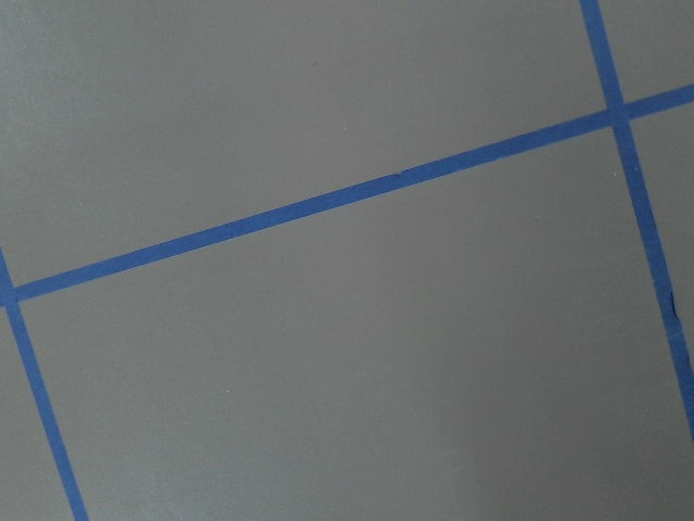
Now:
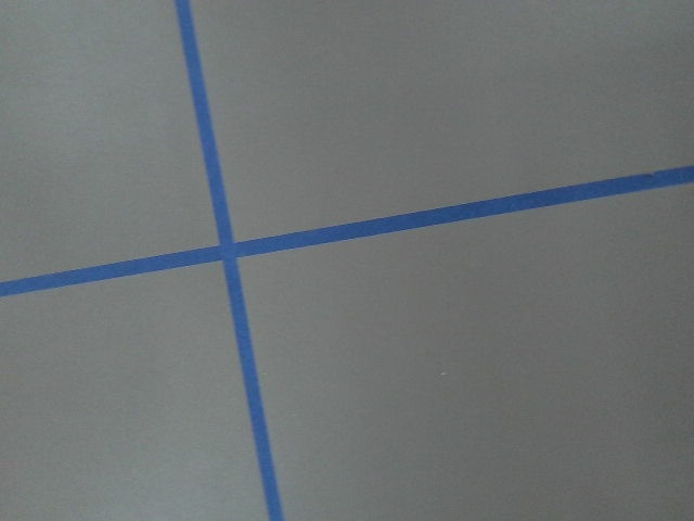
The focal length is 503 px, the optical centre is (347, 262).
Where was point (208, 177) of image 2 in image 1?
out of view
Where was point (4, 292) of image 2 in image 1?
out of view
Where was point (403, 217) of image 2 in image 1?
[169, 244]
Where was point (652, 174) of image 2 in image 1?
[399, 173]
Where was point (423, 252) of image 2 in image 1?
[193, 276]
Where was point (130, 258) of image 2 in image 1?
out of view
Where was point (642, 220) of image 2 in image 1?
[396, 221]
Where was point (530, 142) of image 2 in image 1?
[279, 155]
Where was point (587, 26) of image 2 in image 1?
[318, 31]
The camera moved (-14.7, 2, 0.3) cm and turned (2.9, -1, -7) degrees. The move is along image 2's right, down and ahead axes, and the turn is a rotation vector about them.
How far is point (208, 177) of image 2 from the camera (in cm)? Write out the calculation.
Same point in image 1: out of view, so can't triangulate
Estimated depth ≈ 34.4 cm
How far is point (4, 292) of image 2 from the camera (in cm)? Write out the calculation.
Same point in image 1: out of view, so can't triangulate
Estimated depth ≈ 36.1 cm
